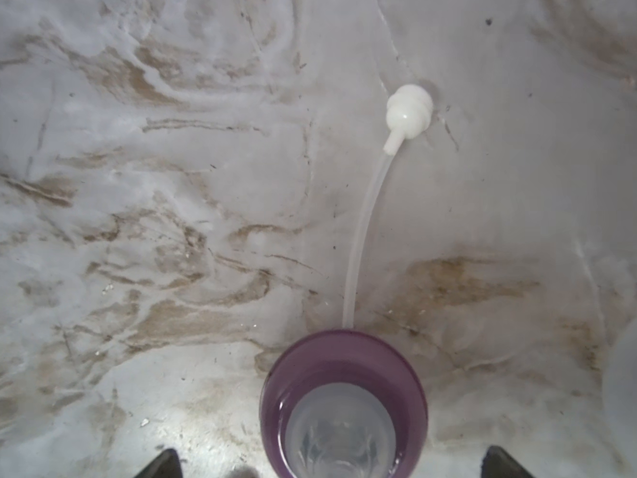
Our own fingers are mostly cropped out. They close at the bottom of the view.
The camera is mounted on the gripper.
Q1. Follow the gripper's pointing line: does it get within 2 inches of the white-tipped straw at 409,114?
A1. No

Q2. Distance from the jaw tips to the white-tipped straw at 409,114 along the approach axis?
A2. 8.4 centimetres

